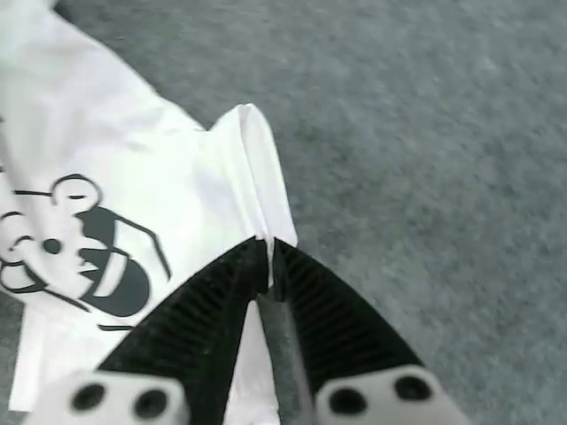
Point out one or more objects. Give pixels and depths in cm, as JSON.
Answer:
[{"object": "white shirt", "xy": [133, 167], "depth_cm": 24.2}]

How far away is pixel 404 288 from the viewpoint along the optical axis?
27.9 centimetres

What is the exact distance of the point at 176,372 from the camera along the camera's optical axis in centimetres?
8.3

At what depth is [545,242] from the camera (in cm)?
28.7

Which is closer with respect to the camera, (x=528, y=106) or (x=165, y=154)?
(x=165, y=154)

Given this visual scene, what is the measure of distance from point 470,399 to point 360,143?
0.20 meters

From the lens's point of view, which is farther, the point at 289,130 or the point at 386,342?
the point at 289,130

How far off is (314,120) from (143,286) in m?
0.15

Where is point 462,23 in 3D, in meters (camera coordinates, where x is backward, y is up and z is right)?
(-0.263, 0.120, 0.120)

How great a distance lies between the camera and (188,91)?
24.9 cm

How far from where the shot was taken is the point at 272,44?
25.1 centimetres

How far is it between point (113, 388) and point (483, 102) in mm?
277

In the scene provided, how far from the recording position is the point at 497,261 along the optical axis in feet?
0.93

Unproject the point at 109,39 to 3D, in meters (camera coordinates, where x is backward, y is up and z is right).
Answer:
(-0.241, 0.100, -0.101)

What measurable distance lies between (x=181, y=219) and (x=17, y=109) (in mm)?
116

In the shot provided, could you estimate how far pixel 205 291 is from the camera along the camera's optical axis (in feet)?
0.36

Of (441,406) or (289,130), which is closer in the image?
(441,406)

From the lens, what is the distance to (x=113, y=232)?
0.24 metres
